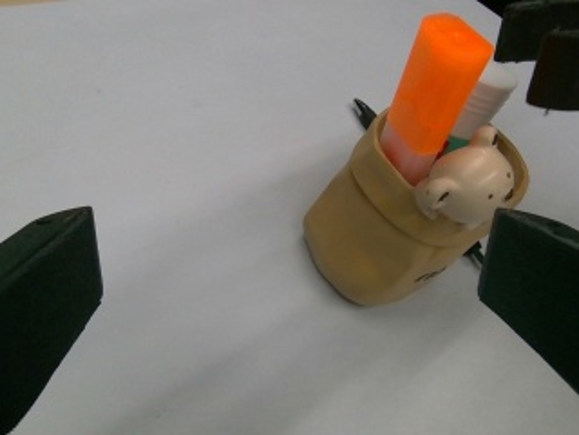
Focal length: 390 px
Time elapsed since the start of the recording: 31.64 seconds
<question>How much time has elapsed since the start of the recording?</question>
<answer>The elapsed time since the start of the recording is 31.64 seconds.</answer>
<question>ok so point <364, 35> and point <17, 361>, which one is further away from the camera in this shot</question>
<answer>point <364, 35></answer>
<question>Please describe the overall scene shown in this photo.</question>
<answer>A tan container decorated with a cream animal head stands on a plain, pale surface. It holds an object with a bright orange top and a white, ridged item. Dark gripper parts appear at the left and right edges of the view.</answer>
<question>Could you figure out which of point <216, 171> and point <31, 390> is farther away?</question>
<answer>point <216, 171></answer>
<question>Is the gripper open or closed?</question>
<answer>The gripper is open.</answer>
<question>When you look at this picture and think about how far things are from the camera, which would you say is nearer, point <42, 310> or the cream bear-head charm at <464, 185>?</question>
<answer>point <42, 310></answer>
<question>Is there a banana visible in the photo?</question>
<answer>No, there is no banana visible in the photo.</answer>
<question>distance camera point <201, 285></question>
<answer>190mm</answer>
